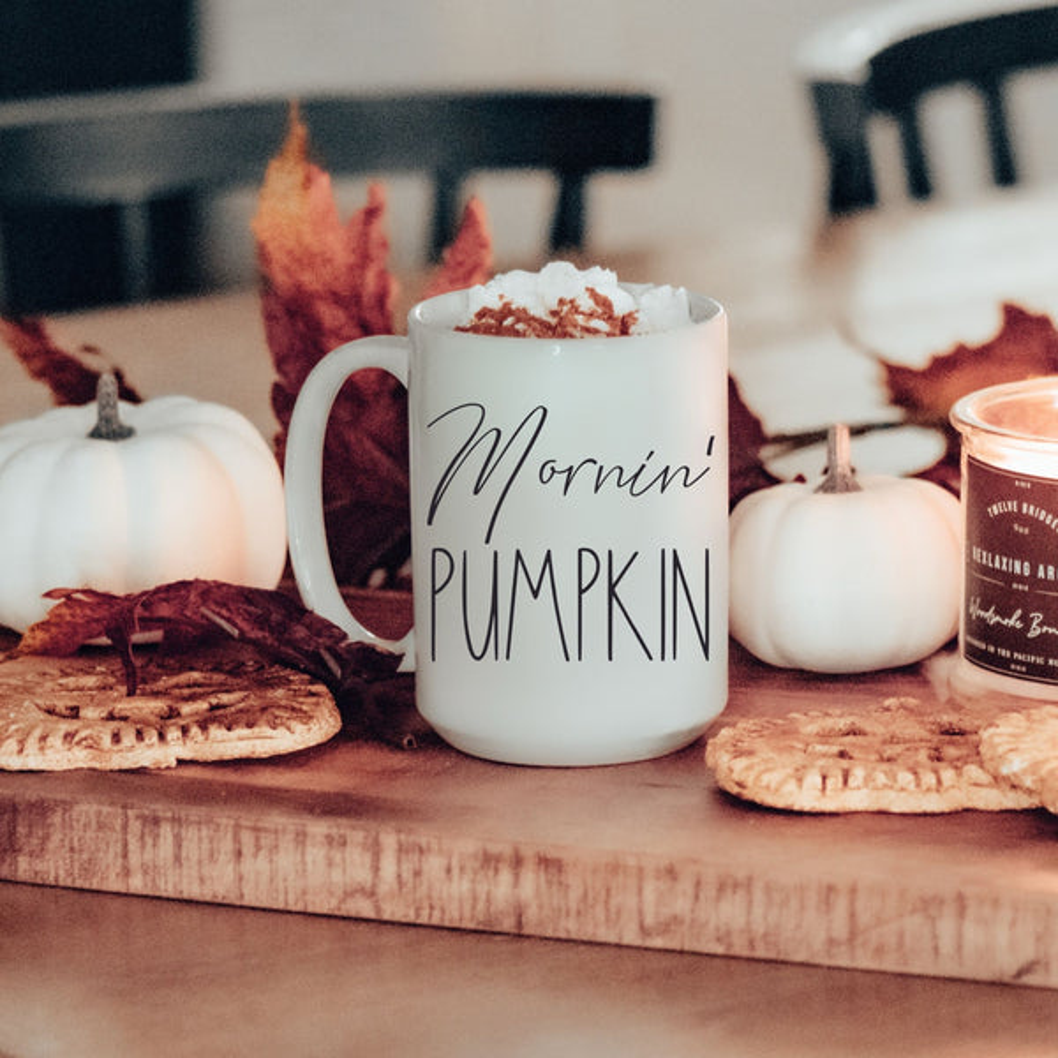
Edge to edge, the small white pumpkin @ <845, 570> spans 69mm.
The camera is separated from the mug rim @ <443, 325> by 778mm.
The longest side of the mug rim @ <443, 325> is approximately 85mm.
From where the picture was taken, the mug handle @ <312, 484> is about 814mm away.
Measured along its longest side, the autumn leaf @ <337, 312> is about 148mm.
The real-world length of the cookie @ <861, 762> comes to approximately 86mm.
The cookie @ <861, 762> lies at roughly 748mm from the camera.
